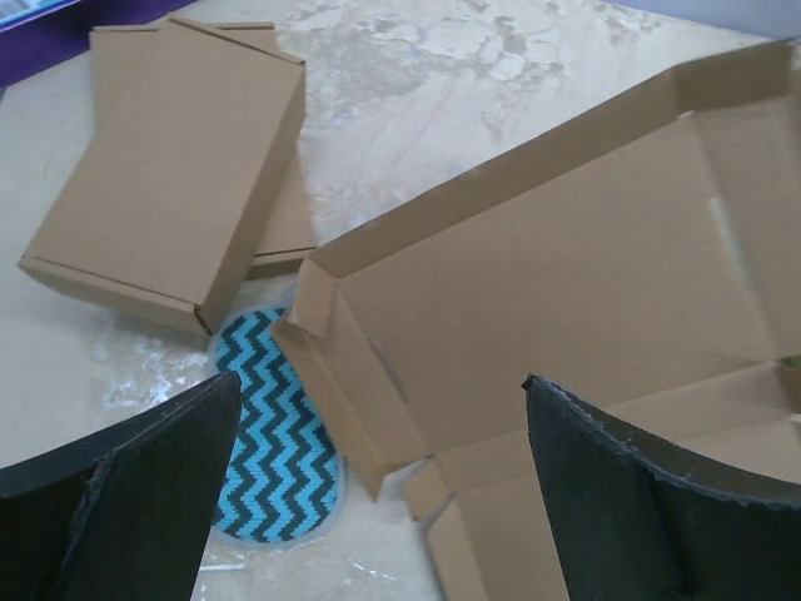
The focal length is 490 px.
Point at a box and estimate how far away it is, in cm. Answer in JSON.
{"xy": [138, 238], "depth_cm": 25.6}
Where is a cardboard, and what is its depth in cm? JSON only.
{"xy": [120, 46], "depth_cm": 34.8}
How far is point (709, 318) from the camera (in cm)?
24.2
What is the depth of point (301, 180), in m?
0.344
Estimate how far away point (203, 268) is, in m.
0.259
